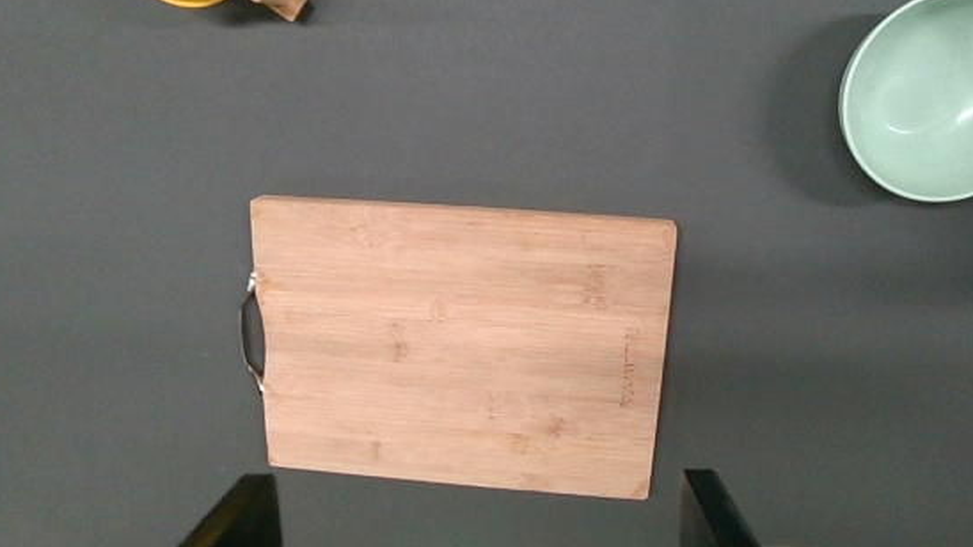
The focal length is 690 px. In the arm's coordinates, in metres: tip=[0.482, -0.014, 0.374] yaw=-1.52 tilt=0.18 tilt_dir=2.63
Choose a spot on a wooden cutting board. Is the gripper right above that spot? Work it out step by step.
Wooden cutting board: at (451, 345)
Spot straight below the gripper: (558, 222)
Offset right in the image ≈ -0.086 m
Offset up in the image ≈ -0.099 m
Image right, in the arm's axes = (cos(yaw), sin(yaw)) = (cos(-1.52), sin(-1.52)) = (0.051, -0.999)
Image up, in the arm's axes = (-sin(yaw), cos(yaw)) = (0.999, 0.051)
Move = offset right * image right + offset up * image up = -0.086 * (0.051, -0.999) + (-0.099) * (0.999, 0.051) = (-0.103, 0.081) m
Goal = tip + move = (0.482, -0.014) + (-0.103, 0.081) = (0.379, 0.067) m
Length of the move = sqrt((-0.103)^2 + 0.081^2) = 0.131 m
Lined up (within 0.02 m)? 0.131 >= 0.02, so no
